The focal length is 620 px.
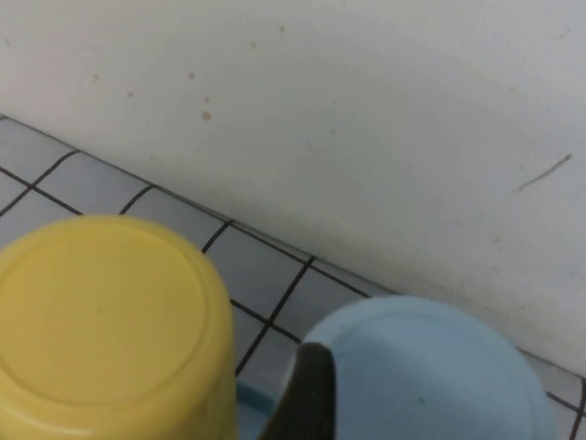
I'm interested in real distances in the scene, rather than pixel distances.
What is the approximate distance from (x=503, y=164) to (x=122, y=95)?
176 mm

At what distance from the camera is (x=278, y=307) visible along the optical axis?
0.30 meters

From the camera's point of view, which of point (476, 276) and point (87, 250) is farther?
point (476, 276)

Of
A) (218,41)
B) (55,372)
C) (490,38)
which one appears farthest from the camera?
(218,41)

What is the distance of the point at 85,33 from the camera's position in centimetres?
27.7

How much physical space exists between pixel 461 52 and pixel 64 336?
146mm

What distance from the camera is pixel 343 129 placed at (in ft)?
0.81

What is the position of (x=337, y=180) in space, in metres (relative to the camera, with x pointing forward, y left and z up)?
(0.269, -0.019, 0.017)

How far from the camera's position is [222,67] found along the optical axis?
252mm

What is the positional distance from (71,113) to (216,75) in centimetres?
11.0

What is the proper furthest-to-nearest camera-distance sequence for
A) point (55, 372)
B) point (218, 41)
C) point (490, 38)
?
1. point (218, 41)
2. point (490, 38)
3. point (55, 372)

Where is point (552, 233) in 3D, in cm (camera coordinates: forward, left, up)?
(23.7, -9.6, -0.5)

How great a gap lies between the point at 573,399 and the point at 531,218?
10.2cm

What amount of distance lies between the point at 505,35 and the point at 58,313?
149mm

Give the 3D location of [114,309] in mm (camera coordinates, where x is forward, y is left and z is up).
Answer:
(144, 42, -21)

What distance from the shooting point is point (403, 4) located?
0.20m

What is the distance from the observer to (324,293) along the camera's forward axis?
30.6 cm

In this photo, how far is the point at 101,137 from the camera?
13.00 inches

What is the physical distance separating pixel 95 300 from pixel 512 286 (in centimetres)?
18.6

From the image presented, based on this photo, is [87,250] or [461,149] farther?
[461,149]

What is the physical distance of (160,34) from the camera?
25.6 centimetres

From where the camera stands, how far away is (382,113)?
0.23 meters

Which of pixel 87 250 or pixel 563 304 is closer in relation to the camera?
pixel 87 250
